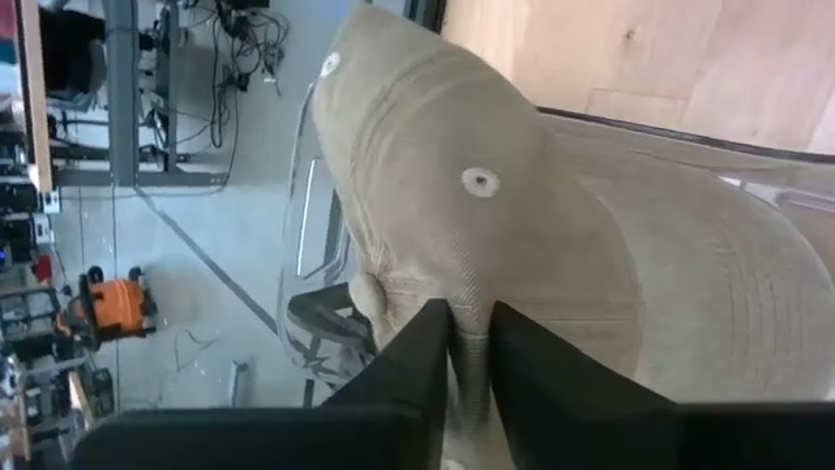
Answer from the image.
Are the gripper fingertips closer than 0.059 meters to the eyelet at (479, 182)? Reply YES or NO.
YES

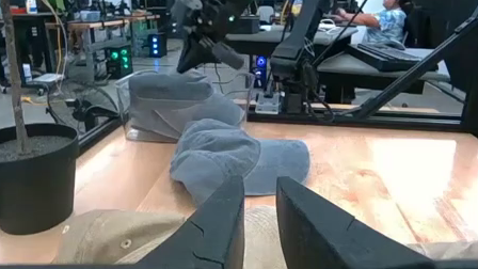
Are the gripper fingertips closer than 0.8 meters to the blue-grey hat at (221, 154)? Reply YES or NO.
YES

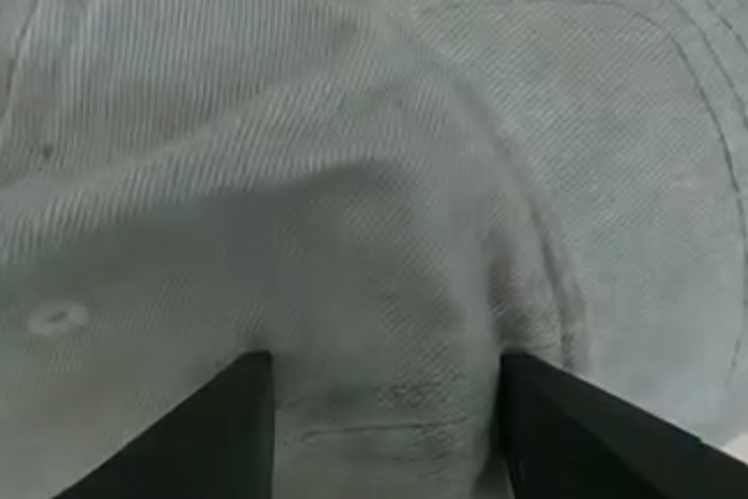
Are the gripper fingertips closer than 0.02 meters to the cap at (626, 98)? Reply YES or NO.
NO

